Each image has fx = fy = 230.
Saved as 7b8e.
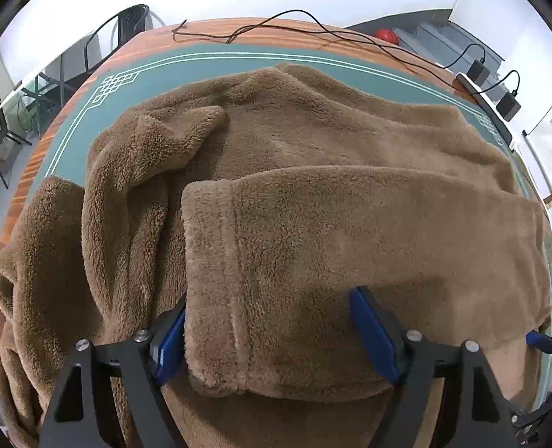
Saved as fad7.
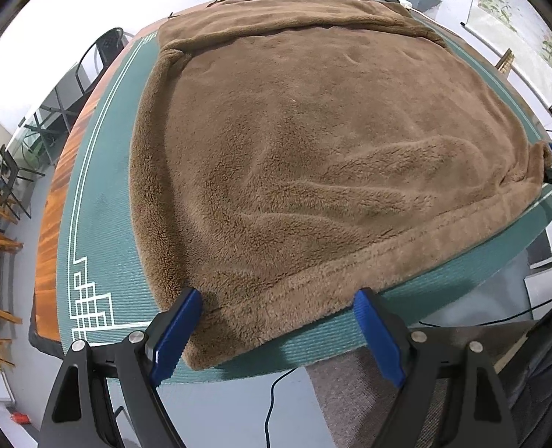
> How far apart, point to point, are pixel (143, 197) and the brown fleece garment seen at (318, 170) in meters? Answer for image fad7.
About 0.122 m.
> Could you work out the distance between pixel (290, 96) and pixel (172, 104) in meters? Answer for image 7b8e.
approx 0.091 m
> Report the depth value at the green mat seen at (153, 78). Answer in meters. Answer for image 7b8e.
Roughly 0.239 m from the viewpoint.
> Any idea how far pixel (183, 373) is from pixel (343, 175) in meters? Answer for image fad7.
It comes to 0.166 m.
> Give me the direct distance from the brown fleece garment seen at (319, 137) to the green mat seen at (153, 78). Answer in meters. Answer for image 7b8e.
Around 0.268 m.
